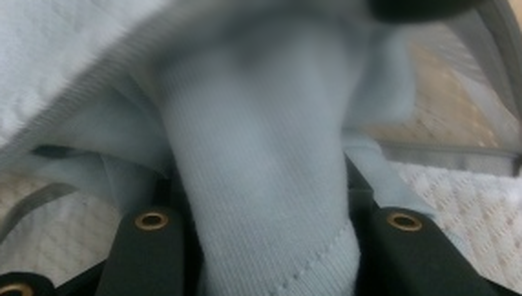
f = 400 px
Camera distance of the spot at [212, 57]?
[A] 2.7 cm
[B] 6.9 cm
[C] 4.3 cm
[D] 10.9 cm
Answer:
B
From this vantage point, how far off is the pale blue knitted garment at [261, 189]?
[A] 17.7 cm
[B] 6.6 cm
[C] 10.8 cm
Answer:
B
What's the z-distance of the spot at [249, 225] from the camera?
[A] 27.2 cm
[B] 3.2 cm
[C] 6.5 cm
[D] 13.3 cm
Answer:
C
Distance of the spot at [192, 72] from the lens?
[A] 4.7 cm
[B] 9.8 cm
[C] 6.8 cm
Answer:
C
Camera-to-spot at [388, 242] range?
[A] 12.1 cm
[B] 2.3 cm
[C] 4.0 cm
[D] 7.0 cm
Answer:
D
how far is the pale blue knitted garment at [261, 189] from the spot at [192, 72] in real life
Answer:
2.3 cm
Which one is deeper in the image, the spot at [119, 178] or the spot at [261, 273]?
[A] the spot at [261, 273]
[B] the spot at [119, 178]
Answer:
B
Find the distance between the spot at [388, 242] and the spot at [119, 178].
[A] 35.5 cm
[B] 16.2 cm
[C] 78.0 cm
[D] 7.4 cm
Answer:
D
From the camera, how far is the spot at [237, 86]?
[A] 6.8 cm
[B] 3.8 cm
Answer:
A
